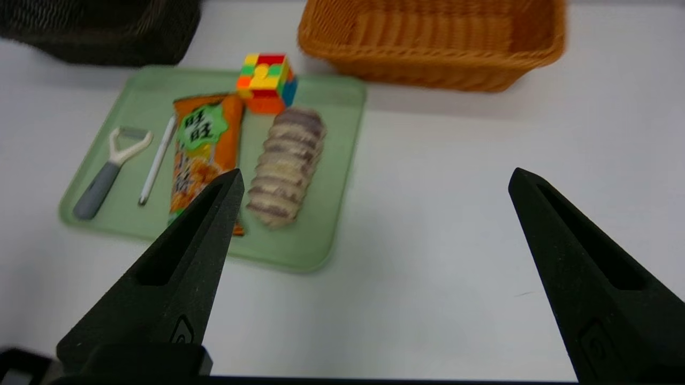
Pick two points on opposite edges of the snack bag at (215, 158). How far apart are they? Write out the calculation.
Real size ≈ 7.2 cm
Endpoints: (175, 157), (237, 159)
Size in pixels = √((237 - 175)² + (159 - 157)²) = 62 px
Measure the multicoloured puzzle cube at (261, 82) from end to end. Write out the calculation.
Real size ≈ 7.9 cm
Endpoints: (237, 82), (296, 84)
Size in pixels = √((296 - 237)² + (84 - 82)²) = 59 px
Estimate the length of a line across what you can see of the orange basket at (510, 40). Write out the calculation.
Real size ≈ 27.6 cm
Endpoints: (300, 45), (563, 45)
Size in pixels = 563 - 300 = 263 px
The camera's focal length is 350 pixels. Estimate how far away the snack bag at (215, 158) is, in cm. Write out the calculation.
Depth = focal length · real size / size in pixels = 350 · 7.2 / 62 = 40.6 cm
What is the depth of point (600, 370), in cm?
7.1
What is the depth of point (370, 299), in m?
0.358
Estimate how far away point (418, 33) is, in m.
0.488
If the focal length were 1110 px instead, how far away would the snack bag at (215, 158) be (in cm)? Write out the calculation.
Depth = focal length · real size / size in pixels = 1110 · 7.2 / 62 = 128.9 cm
